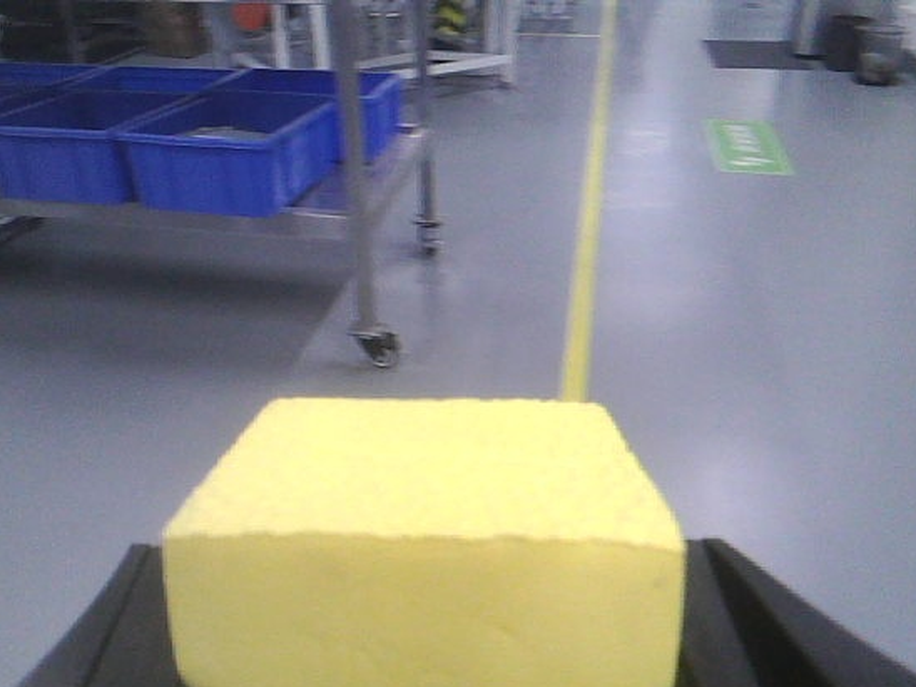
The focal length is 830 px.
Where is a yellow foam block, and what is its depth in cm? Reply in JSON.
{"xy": [427, 500], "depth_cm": 8.7}
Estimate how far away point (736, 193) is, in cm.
291.7
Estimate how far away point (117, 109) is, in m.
2.232
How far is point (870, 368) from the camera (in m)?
1.931
